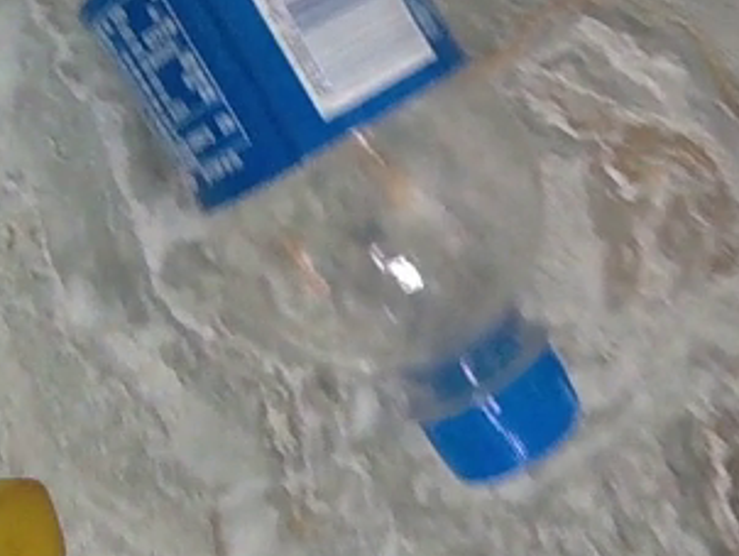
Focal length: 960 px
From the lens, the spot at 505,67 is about 8.9 in away.
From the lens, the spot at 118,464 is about 8.0 in away.
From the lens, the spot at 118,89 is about 8.0 in away.
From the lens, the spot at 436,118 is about 8.7 in away.
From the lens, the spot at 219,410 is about 8.2 in away.
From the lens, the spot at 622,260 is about 9.3 in away.
